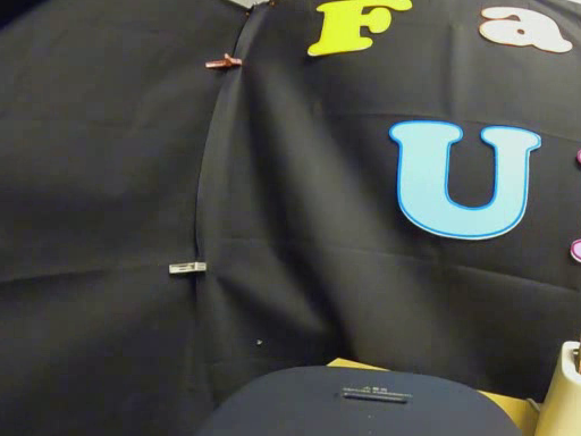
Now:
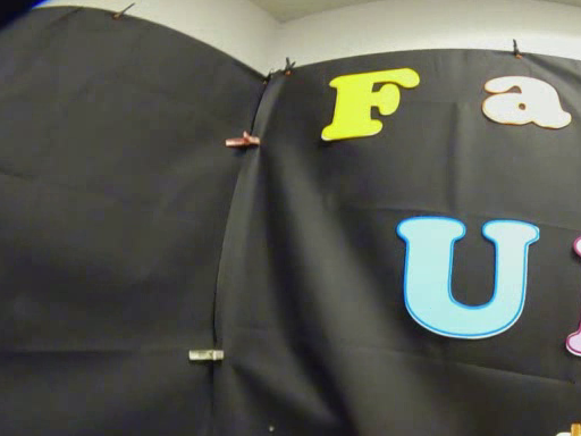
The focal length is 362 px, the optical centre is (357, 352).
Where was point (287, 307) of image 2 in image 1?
[273, 215]
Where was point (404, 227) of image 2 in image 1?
[397, 130]
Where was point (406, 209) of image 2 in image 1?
[399, 114]
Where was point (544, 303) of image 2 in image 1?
[546, 210]
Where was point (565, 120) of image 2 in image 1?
[566, 47]
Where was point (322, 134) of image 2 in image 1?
[309, 50]
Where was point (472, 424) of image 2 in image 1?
[472, 332]
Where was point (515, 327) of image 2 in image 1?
[517, 230]
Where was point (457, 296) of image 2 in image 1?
[455, 197]
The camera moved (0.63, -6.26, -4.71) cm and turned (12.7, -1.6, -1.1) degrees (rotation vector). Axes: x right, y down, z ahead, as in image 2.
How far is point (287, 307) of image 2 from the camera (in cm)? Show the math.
Match in image 1: (273, 215)
Lens distortion: too large to triangulate
Depth ≈ 94.5 cm
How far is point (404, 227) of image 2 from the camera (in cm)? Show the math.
Match in image 1: (397, 130)
Lens distortion: too large to triangulate
Depth ≈ 82.5 cm
